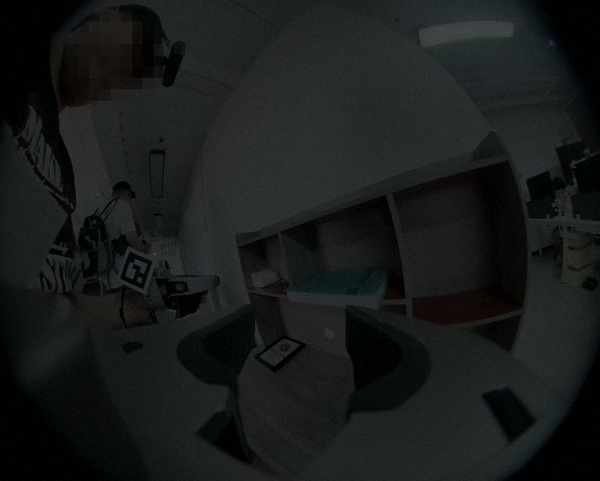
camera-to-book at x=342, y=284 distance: 32 cm.
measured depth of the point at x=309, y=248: 51 cm.
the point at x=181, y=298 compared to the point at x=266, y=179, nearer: The point at x=181, y=298.
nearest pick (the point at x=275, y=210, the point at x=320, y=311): The point at x=320, y=311.
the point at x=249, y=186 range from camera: 73 cm.
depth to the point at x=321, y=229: 48 cm.
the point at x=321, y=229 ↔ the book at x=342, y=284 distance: 22 cm.
